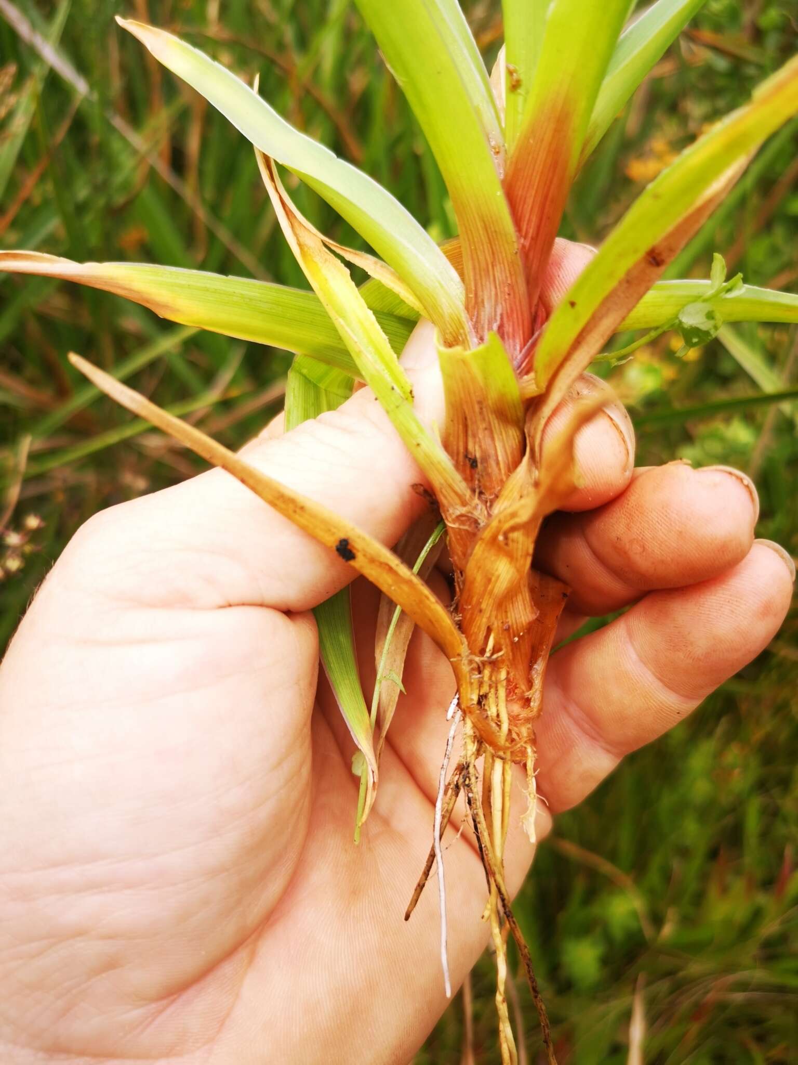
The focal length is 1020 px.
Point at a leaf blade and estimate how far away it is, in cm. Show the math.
Location: (321, 178)
Endpoints: (117, 18), (465, 325)
Apparent size = sqrt((465 - 117)^2 + (325 - 18)^2) = 464 px
True size: about 6.1 cm
Distance from the camera = focal length * true size / apparent size = 1020 * 6.1 / 464 = 13.4 cm
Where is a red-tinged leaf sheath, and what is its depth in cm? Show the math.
Location: (481, 431)
Endpoints: (462, 568), (492, 334)
Apparent size = sqrt((492 - 462)^2 + (568 - 334)^2) = 236 px
True size: about 3.0 cm
Distance from the camera = focal length * true size / apparent size = 1020 * 3.0 / 236 = 13.0 cm
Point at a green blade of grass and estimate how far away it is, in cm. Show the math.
Location: (336, 610)
Endpoints: (306, 359), (358, 836)
Apparent size = sqrt((358 - 306)^2 + (836 - 359)^2) = 480 px
True size: about 6.9 cm
Distance from the camera = focal length * true size / apparent size = 1020 * 6.9 / 480 = 14.7 cm
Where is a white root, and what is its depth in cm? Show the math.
Location: (439, 855)
Endpoints: (446, 996), (454, 698)
Apparent size = sqrt((454 - 446)^2 + (996 - 698)^2) = 298 px
True size: about 4.3 cm
Distance from the camera = focal length * true size / apparent size = 1020 * 4.3 / 298 = 14.7 cm
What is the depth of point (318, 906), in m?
0.15
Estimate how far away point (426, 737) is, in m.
0.17
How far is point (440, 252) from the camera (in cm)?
13.5
